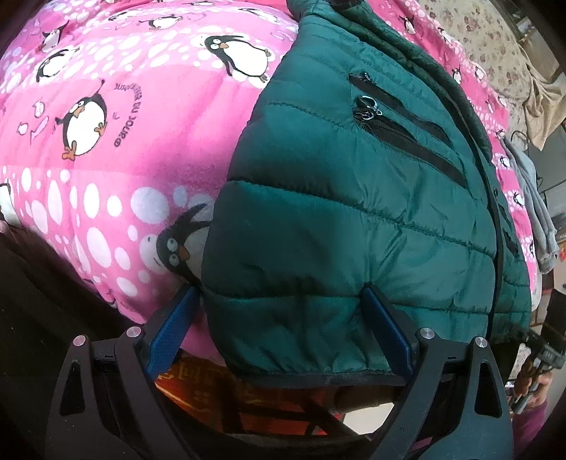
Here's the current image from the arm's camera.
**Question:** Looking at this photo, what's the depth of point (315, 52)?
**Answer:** 108 mm

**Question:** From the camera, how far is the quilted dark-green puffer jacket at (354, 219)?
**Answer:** 93 mm

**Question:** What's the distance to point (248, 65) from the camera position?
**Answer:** 115 mm

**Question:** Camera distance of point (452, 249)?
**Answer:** 104 mm

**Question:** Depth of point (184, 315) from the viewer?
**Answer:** 90 mm

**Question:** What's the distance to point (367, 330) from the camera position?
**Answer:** 92 mm

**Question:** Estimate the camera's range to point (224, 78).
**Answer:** 105 mm

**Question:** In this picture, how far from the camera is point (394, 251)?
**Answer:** 98 mm

